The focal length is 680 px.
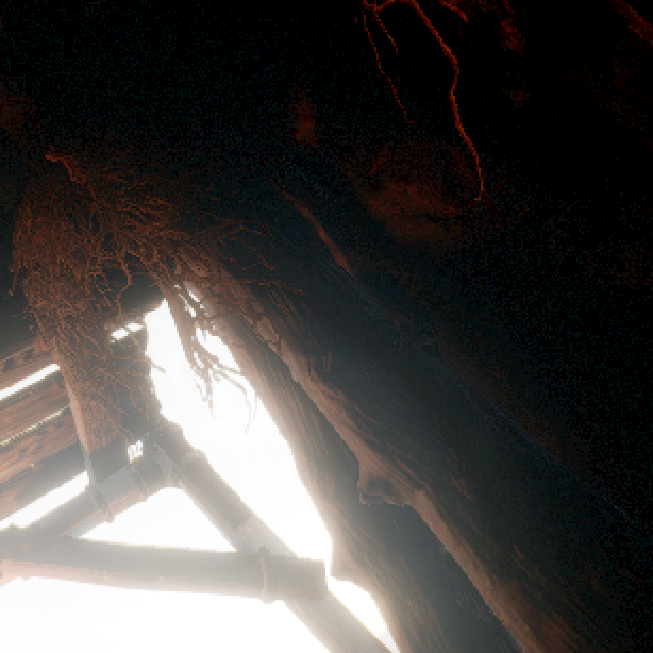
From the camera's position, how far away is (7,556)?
4119 millimetres

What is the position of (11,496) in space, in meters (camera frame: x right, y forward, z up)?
(-2.10, 4.33, -1.13)

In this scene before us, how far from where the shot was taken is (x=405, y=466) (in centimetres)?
216

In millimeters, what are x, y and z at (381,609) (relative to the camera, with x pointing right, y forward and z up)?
(204, 3079, -1189)

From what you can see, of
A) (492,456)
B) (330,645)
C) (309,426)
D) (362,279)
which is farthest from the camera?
(330,645)

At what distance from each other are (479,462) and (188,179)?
116cm

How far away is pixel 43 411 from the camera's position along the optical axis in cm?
400

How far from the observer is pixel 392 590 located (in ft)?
9.90

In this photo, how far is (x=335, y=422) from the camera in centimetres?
231

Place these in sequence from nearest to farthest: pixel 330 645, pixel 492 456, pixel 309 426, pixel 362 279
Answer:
pixel 492 456 → pixel 362 279 → pixel 309 426 → pixel 330 645

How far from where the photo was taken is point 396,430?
218 centimetres

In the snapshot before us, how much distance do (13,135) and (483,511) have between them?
199 cm

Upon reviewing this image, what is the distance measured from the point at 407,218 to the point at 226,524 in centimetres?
308

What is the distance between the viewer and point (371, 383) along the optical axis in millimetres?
2226

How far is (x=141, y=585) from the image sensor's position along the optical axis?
4267mm

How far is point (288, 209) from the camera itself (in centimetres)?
313

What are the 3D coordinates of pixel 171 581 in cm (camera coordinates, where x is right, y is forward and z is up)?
(-98, 423, -157)

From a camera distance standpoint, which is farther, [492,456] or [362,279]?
[362,279]

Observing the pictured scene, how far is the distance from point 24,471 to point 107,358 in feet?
8.32

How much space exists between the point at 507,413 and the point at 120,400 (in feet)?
9.76

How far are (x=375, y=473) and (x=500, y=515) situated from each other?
398 mm
